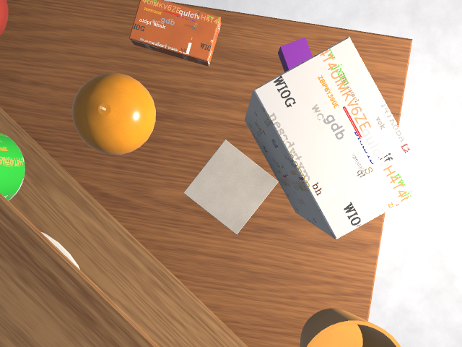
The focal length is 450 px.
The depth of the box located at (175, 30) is 418mm.
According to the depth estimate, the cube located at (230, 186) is 385mm from the camera.
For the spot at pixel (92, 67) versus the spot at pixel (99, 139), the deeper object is the spot at pixel (92, 67).
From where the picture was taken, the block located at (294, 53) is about 417mm away.
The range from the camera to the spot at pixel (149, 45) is 423mm.
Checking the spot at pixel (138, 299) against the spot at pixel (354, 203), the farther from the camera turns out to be the spot at pixel (138, 299).
